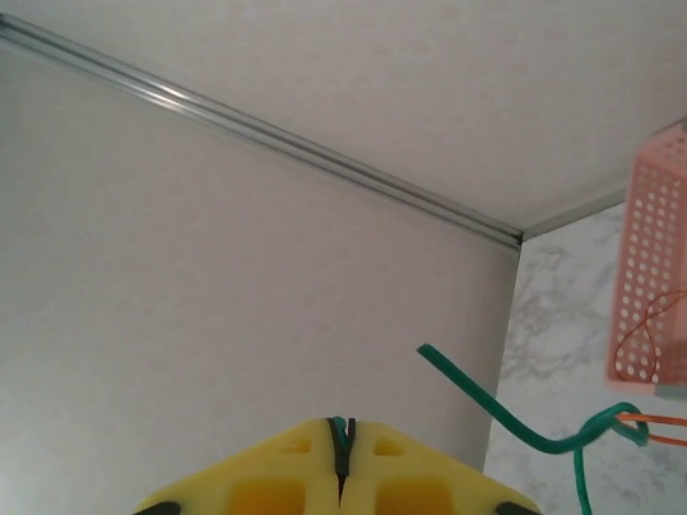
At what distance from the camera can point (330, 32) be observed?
1.953 feet

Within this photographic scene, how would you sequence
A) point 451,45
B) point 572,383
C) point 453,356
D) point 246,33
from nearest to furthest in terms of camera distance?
point 451,45, point 246,33, point 572,383, point 453,356

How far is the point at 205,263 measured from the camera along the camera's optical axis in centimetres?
78.9

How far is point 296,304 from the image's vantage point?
82.2 centimetres

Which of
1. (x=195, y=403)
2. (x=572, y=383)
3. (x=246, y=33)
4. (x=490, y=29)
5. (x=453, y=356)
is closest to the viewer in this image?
(x=490, y=29)

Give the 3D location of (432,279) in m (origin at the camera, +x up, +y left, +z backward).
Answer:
(-0.040, -0.162, -0.918)

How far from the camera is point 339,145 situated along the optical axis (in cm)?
85.4

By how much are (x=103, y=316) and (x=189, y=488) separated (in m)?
0.73

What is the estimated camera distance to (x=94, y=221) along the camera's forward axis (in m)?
0.75

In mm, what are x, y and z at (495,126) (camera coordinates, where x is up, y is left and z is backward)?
(178, -206, -685)

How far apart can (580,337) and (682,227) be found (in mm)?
195

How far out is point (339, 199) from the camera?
0.89 metres

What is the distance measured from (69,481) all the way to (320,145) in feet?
2.06

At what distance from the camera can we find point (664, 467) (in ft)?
1.71

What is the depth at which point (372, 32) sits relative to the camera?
0.58 metres

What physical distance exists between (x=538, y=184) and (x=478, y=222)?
17.1 centimetres

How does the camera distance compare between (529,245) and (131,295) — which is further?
(529,245)

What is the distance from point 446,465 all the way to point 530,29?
0.54 meters

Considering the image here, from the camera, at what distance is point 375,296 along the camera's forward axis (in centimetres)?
87.2

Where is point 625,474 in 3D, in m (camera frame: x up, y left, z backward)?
(-0.243, -0.314, -0.560)

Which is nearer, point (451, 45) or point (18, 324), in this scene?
point (451, 45)

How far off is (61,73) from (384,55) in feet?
1.73

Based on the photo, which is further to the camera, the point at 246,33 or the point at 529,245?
the point at 529,245
